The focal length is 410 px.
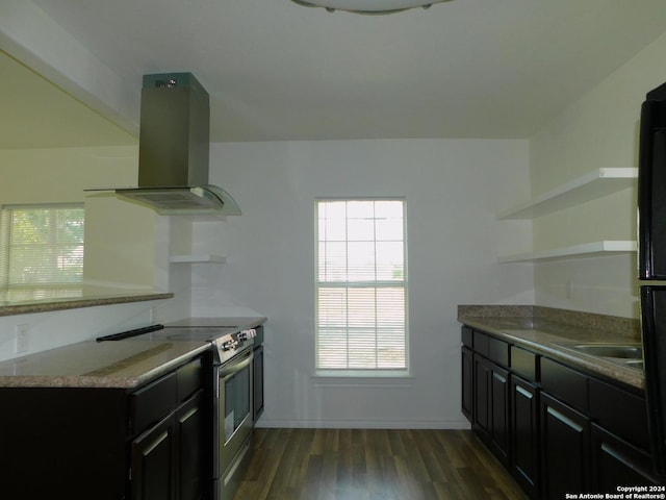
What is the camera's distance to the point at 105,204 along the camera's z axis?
3598mm

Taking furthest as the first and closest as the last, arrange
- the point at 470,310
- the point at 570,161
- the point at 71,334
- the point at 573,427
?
the point at 470,310, the point at 570,161, the point at 71,334, the point at 573,427

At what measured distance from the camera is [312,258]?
3725 millimetres

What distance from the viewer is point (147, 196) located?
2.61 m

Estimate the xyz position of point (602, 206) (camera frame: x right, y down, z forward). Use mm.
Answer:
(1770, -284, 2705)

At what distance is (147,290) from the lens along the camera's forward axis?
10.8 feet

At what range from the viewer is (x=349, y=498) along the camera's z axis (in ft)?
8.12

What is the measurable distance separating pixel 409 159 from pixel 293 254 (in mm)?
1368

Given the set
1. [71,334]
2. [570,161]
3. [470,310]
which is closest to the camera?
[71,334]

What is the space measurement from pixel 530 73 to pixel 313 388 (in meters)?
2.92

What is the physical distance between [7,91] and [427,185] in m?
3.24

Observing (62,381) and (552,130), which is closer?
(62,381)

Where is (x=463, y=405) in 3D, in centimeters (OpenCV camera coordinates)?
(112, 134, 354)

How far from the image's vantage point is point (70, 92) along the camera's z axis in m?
2.36

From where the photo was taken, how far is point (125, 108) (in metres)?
2.71

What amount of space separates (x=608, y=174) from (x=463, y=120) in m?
1.39

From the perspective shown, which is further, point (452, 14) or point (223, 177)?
point (223, 177)

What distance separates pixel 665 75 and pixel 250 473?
3406 millimetres

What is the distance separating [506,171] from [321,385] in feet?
8.40

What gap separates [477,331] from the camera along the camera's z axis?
3.19 m

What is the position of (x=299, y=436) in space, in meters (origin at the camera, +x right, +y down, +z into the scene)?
(-0.28, 1.56, 3.43)

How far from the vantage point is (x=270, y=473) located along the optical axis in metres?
2.80

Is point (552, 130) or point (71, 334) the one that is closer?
point (71, 334)
